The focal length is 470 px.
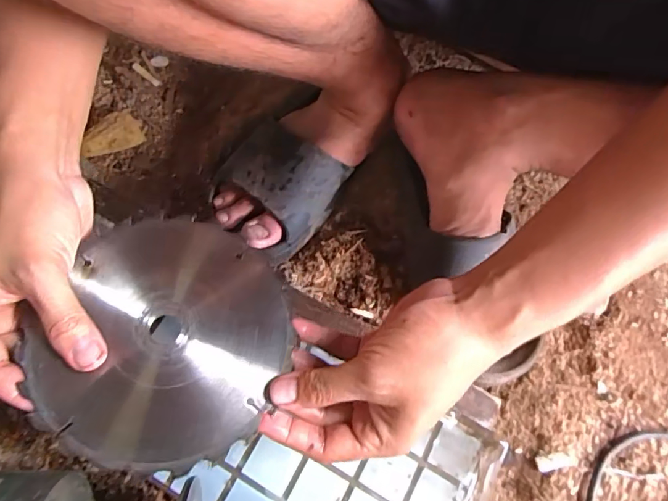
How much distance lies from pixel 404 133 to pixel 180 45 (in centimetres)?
23.2

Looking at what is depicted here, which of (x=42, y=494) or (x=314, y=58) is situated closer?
(x=42, y=494)

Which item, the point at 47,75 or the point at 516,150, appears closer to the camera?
the point at 47,75

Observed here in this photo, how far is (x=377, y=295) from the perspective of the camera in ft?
1.477

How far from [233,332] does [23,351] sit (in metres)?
0.127

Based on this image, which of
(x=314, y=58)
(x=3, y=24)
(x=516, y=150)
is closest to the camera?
(x=3, y=24)

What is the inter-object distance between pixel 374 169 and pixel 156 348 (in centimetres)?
29.7

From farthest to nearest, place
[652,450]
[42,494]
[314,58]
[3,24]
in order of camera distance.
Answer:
[652,450]
[314,58]
[3,24]
[42,494]

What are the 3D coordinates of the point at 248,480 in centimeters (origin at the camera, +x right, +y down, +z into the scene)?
(-6.6, 17.7, 35.4)

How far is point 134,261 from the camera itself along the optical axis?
1.011 ft

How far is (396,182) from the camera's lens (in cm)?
48.9

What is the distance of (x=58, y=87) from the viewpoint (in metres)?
0.291

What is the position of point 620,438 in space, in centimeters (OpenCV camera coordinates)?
(25.3, 16.7, 43.7)

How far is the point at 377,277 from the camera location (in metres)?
0.454

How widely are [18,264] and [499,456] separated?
37.0 cm

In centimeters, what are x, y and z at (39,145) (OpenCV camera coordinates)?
(-17.9, -6.4, 26.9)

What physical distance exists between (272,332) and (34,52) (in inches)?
9.19

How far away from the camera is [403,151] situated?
19.10 inches

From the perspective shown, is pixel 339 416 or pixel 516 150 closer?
pixel 339 416

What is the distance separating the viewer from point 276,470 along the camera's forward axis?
353 millimetres

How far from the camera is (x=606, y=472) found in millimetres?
425

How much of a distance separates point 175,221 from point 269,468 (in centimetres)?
19.9

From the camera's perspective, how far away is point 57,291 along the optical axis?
259 mm
